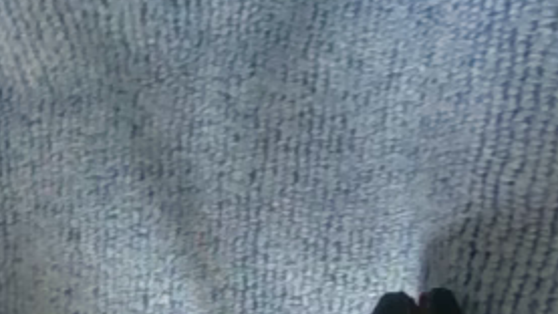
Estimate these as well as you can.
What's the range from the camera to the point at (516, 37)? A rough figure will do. Maybe 9 centimetres.
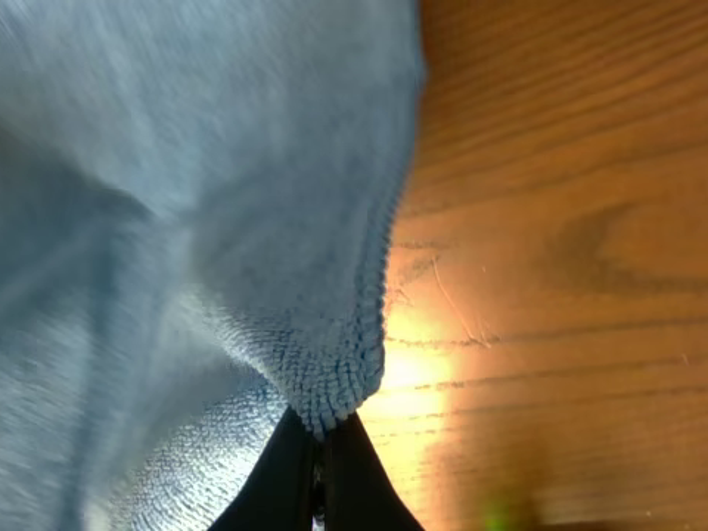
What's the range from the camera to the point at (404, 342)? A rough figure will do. Maybe 24 centimetres.
